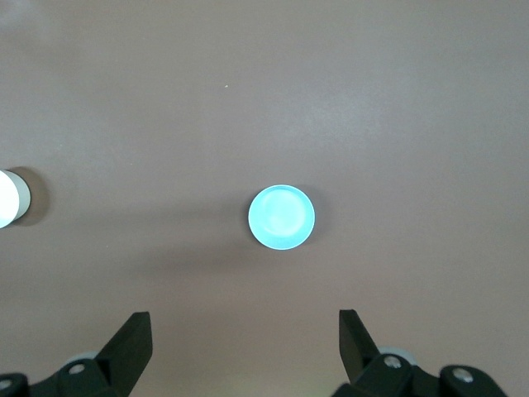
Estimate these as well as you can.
Using the camera axes x right, y down, z forward, what are the x, y, z coordinates of the white cup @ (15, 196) in centimeters?
Answer:
(-47.0, -0.6, 59.2)
